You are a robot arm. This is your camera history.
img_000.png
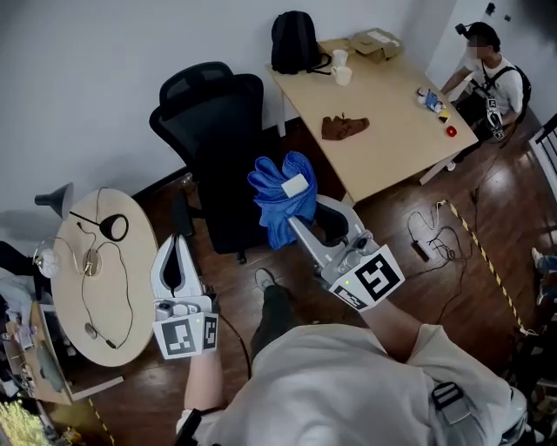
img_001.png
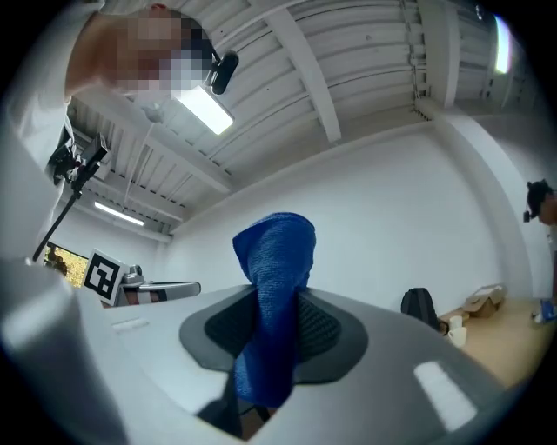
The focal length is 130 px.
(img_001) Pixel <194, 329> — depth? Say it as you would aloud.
Five centimetres.

